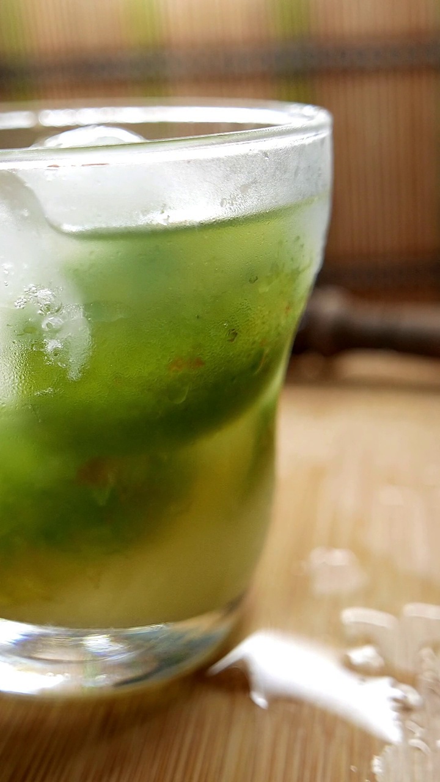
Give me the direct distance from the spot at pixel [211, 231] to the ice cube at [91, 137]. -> 4.5 cm.
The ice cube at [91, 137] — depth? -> 24.1 cm.
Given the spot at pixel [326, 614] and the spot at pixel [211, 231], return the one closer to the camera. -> The spot at pixel [211, 231].
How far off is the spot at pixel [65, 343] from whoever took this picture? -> 20.8 cm.
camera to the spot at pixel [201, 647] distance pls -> 23.7 cm.
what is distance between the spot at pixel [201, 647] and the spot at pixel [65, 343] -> 6.9 cm.
